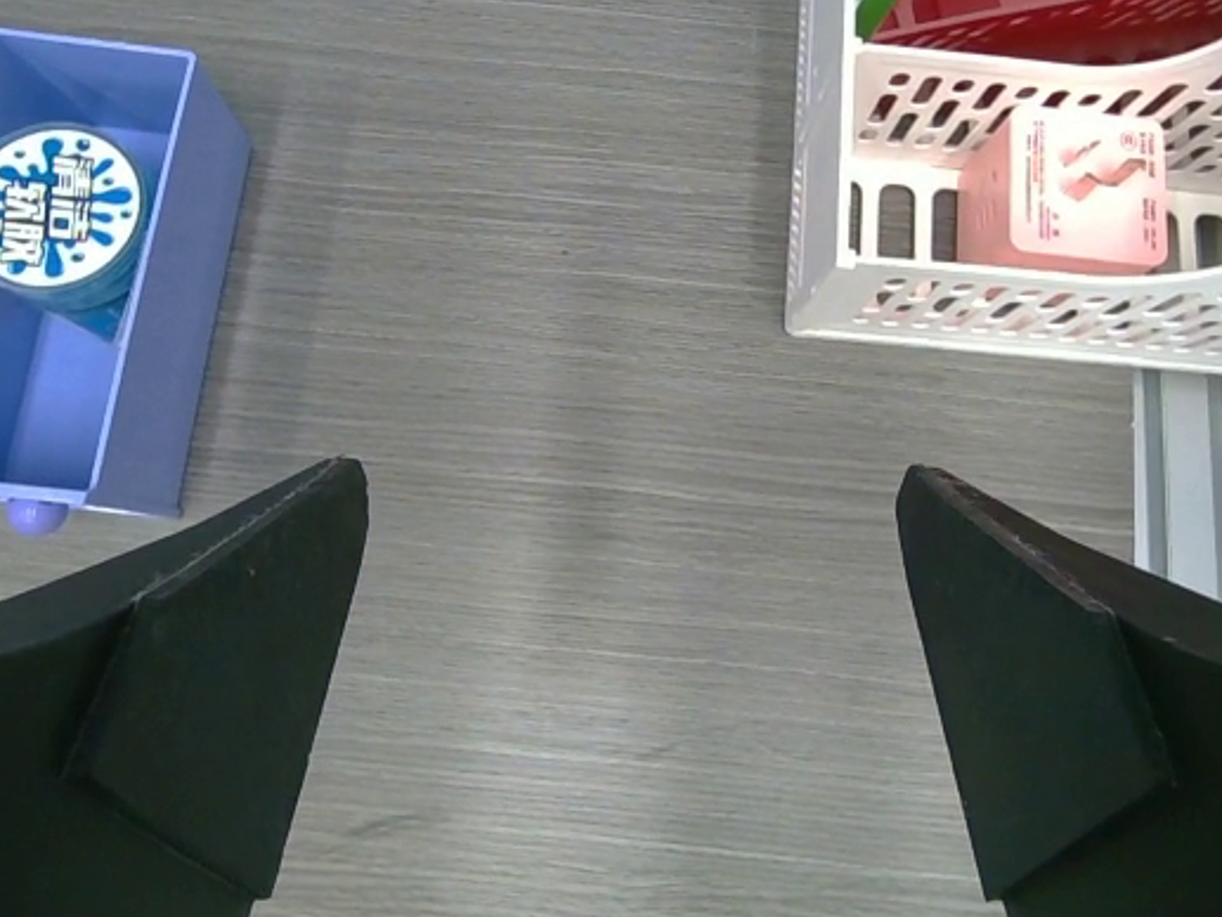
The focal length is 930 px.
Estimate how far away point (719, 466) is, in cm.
37.9
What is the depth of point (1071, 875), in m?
0.090
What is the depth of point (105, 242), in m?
0.317
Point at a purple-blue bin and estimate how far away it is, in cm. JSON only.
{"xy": [43, 417], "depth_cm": 37.3}
